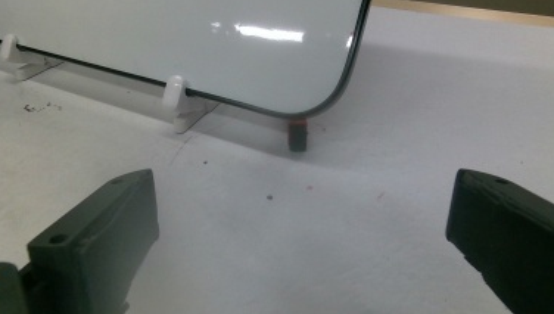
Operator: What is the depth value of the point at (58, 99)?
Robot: The depth is 24.2 cm.
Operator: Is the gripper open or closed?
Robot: The gripper is open.
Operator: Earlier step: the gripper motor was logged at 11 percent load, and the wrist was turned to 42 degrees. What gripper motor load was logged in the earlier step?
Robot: 11 percent
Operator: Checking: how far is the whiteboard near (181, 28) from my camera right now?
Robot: Close to 19.8 cm.
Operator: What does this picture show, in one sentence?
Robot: It shows a view between two dark gripper fingers of a pale, speckled surface with a shiny white dark-rimmed panel above it.
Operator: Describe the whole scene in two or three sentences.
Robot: A glossy white panel with a dark rim and a rounded corner is held by white clips above a pale surface with small marks and specks. A small dark block with a reddish top sits by the panel's lower edge. Two dark gripper fingers come in from the left and right sides.
